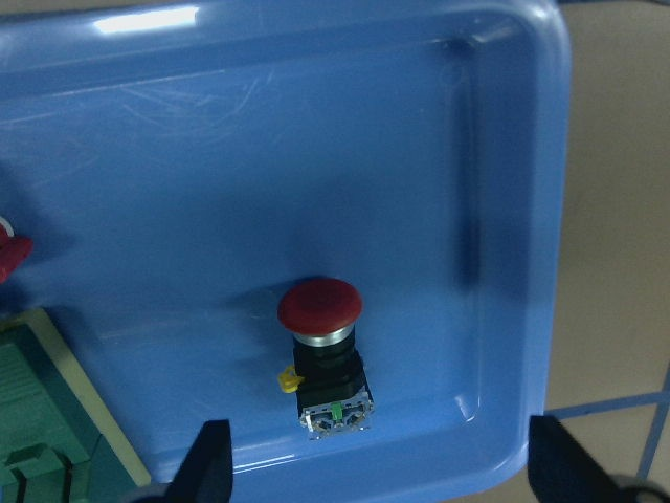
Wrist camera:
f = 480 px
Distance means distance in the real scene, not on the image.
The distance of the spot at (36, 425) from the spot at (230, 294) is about 10.1 cm.
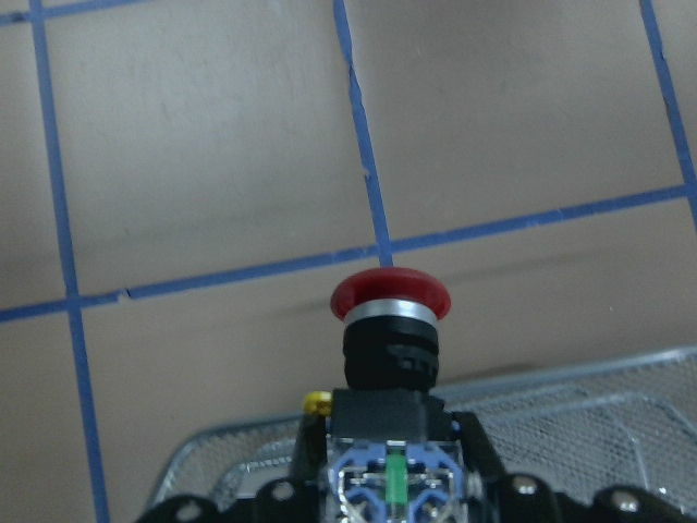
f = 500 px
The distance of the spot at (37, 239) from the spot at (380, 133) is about 27.6 cm.
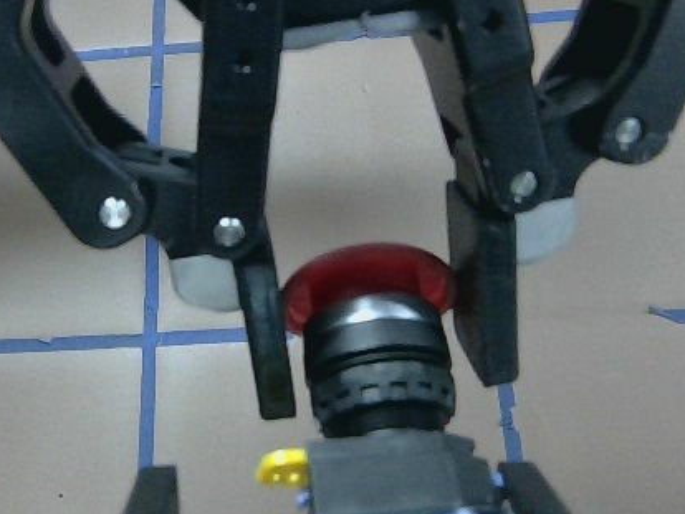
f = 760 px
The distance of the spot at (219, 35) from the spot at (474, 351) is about 8.7 cm.
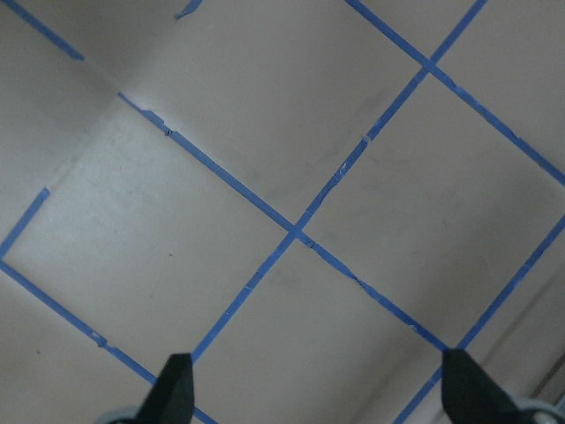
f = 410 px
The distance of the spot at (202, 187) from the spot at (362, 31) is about 24.8 cm.
